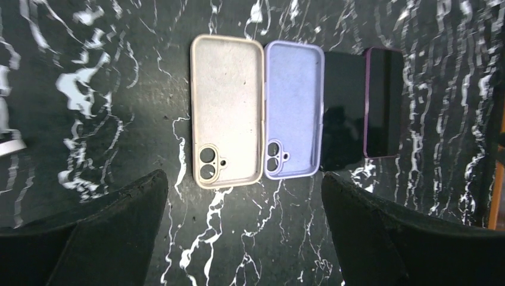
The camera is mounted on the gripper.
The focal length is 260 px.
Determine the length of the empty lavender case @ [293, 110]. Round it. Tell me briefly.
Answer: Estimated 15 centimetres.
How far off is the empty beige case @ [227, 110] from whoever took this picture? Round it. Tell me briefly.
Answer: Looks like 27 centimetres.
